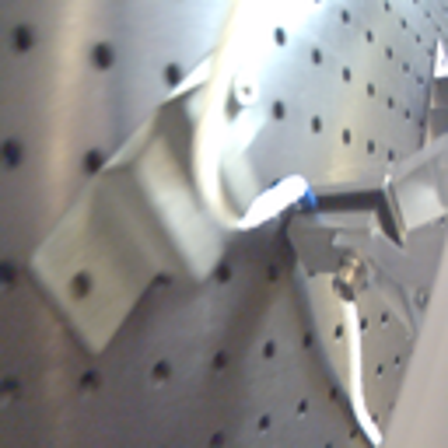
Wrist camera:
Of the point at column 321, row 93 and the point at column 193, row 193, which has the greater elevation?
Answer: The point at column 193, row 193.
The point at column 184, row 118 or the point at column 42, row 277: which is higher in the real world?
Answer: The point at column 184, row 118.
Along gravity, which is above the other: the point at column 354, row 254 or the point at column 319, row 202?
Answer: The point at column 354, row 254.
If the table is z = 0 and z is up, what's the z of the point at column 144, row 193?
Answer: Roughly 25mm.
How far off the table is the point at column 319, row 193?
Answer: Roughly 19mm.
